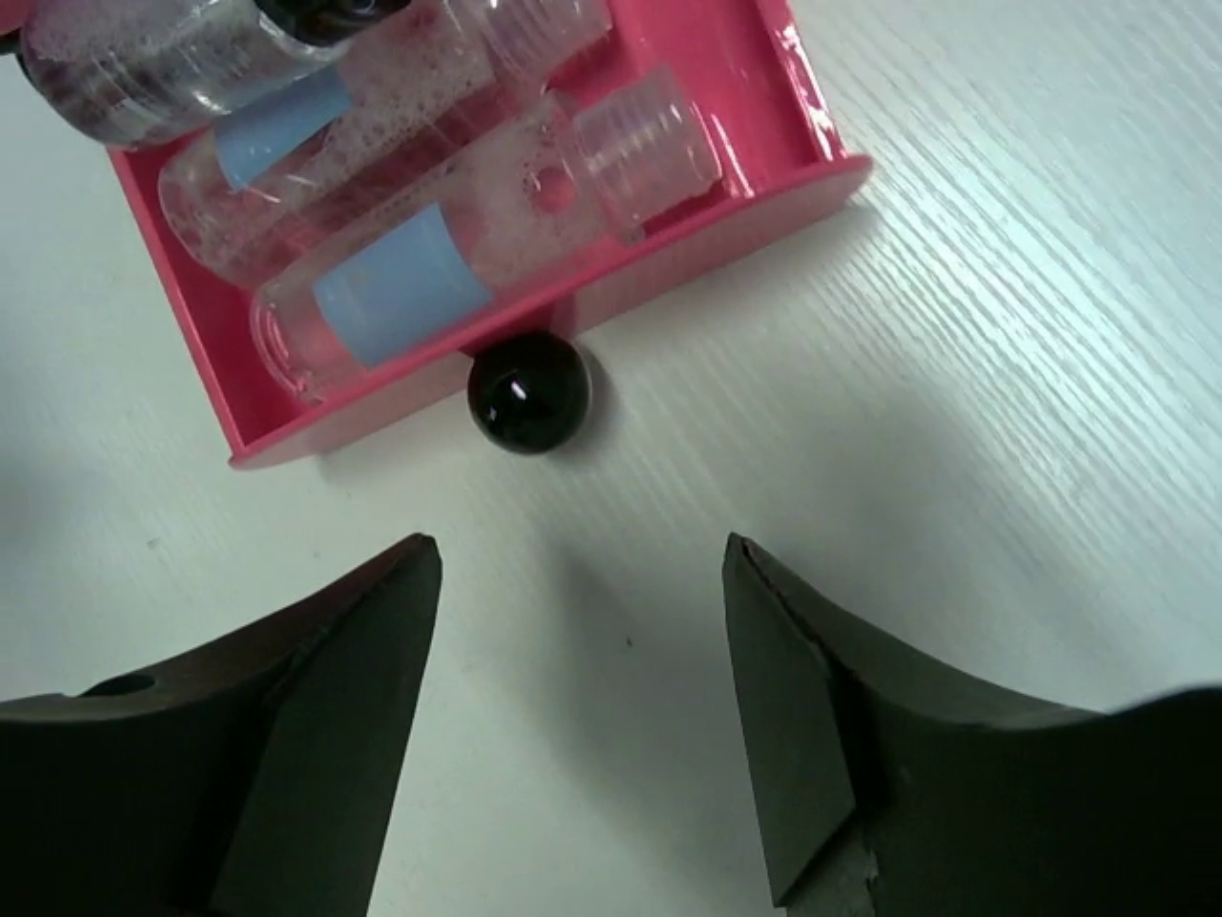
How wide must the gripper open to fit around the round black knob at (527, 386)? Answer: 0.028 metres
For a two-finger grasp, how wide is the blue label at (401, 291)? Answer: 0.023 metres
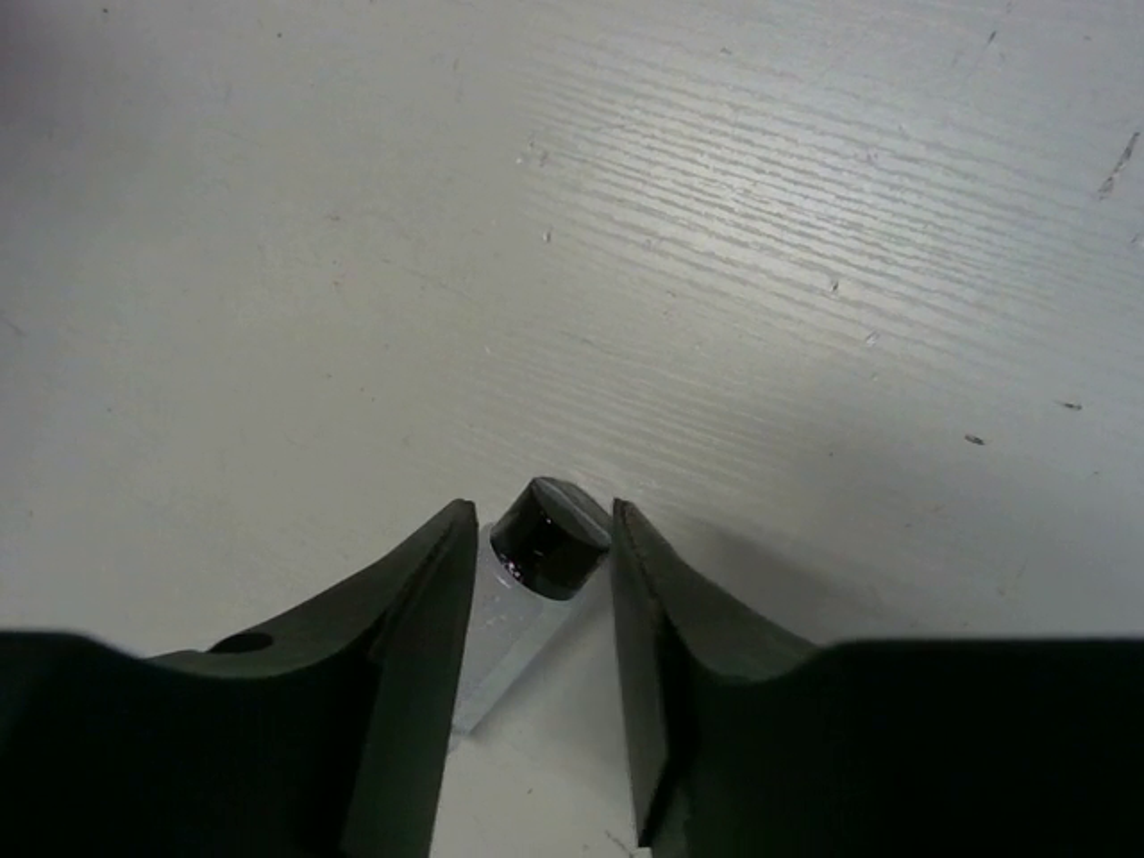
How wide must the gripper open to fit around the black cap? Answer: 0.027 metres
